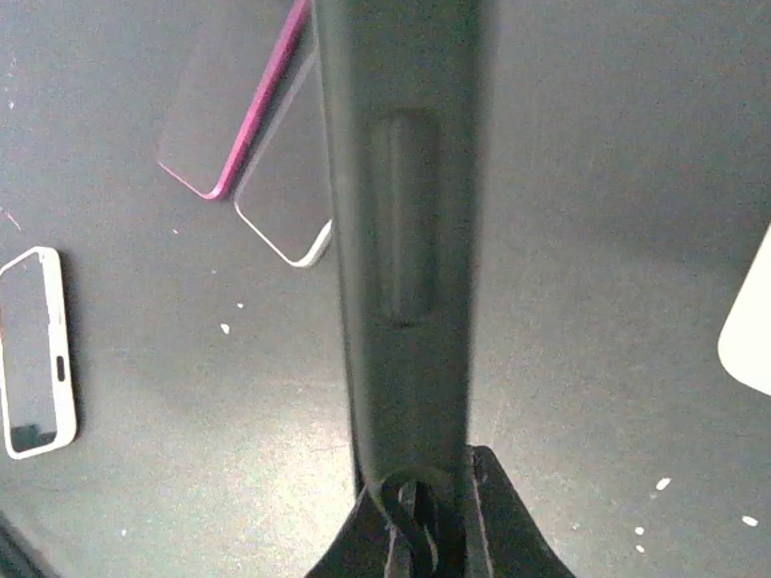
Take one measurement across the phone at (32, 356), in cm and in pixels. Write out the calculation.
Real span: about 15.6 cm
Endpoints: (22, 254), (42, 452)
Span in pixels = sqrt((42 - 22)^2 + (452 - 254)^2) = 199 px
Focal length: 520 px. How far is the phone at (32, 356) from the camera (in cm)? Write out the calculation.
Depth = focal length * real span / span in pixels = 520 * 15.6 / 199 = 40.8 cm
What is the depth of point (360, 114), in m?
0.04
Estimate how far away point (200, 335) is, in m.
0.32
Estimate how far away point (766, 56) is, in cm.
19.5
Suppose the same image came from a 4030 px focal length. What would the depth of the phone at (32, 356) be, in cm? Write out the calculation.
Depth = focal length * real span / span in pixels = 4030 * 15.6 / 199 = 315.9 cm
